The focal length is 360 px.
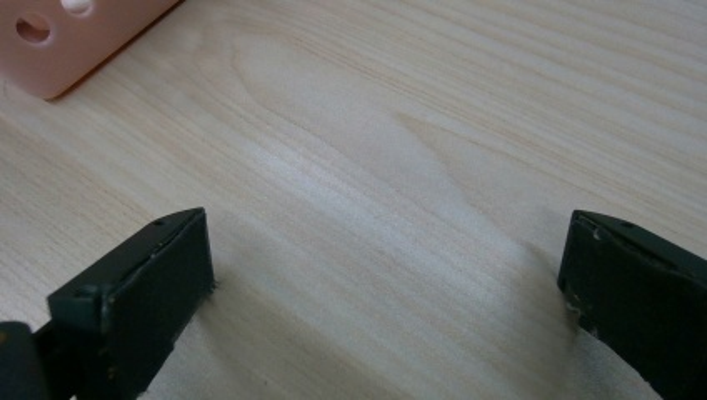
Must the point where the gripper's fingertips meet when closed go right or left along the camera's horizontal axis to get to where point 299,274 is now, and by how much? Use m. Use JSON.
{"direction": "left", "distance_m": 0.024}

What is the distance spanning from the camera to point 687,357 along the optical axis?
2.26 inches

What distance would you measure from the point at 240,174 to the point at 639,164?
12.7 cm

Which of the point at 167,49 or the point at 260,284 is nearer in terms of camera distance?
the point at 260,284

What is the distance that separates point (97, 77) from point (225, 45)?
4.8 cm

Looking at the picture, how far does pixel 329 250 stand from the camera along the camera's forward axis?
10.4cm

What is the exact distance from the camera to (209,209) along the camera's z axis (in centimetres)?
11.0

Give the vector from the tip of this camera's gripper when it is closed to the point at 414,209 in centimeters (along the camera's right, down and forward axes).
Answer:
(1.0, -0.4, -0.3)

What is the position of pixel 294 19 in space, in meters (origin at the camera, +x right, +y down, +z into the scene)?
(-0.023, -0.072, 0.144)

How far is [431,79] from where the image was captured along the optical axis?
13.1cm

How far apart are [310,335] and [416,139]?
6.9 cm

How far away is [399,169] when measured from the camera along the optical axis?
11.5 cm

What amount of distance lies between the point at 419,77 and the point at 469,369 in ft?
0.32

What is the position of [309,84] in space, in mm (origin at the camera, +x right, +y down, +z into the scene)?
(-16, -41, 130)

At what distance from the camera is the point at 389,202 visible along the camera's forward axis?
0.362 feet

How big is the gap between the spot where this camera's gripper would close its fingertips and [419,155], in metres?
0.03

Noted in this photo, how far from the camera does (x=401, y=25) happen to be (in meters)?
0.14

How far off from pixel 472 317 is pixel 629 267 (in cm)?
4.0

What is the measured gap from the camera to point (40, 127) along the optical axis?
123 mm

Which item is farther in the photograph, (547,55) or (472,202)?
(547,55)

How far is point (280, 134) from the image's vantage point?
0.12 meters

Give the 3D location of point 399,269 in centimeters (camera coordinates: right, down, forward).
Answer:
(1.3, 2.0, 10.2)

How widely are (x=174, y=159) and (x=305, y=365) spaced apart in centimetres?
7.6

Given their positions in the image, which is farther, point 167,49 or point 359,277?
point 167,49

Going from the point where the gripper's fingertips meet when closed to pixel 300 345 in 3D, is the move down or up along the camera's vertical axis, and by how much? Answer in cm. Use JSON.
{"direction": "down", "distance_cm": 3.1}
